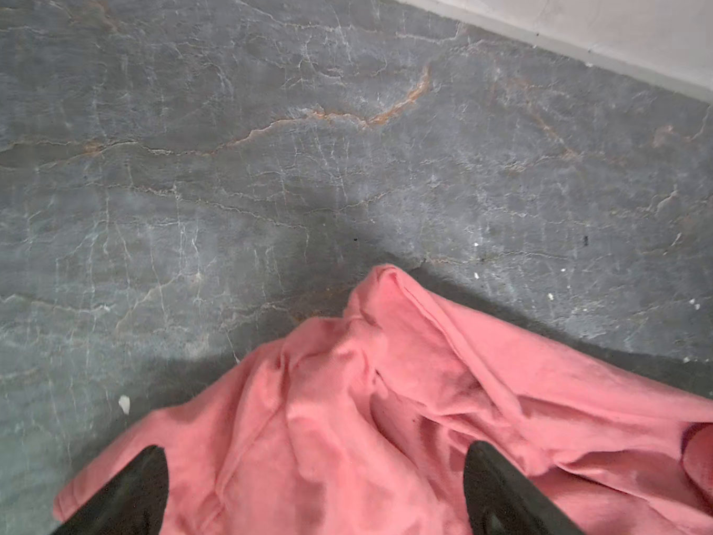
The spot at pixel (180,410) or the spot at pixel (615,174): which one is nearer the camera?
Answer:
spot at pixel (180,410)
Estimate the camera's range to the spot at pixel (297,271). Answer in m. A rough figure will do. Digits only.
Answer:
0.25
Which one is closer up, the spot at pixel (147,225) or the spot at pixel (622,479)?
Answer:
spot at pixel (147,225)
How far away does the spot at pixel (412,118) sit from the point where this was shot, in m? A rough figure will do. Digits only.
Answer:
0.30
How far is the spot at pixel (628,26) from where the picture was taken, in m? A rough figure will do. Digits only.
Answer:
0.38
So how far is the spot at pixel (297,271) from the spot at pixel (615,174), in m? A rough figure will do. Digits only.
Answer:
0.32
